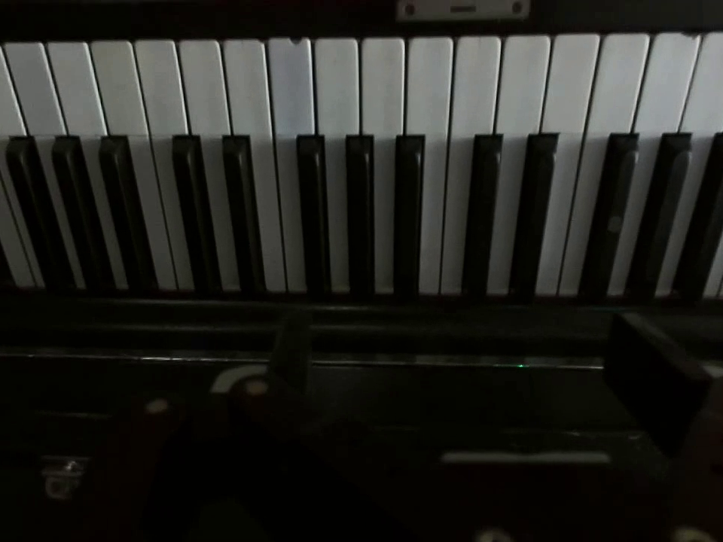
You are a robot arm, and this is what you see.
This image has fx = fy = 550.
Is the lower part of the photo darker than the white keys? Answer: Yes, the lower part is much darker than the white keys.
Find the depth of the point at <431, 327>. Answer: 32.4 centimetres
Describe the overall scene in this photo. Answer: A row of piano-style keys, with white and black ones, stretches across the upper part of a dimly lit view. Below the keys is a dark, shiny surface, and dark gripper parts show near the bottom. The keys are the brightest things in the picture.
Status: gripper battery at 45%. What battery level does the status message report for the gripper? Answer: The gripper battery is reported at 45%.
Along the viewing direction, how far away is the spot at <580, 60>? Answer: 27.8 centimetres
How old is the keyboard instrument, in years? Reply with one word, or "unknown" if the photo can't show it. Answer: Unknown
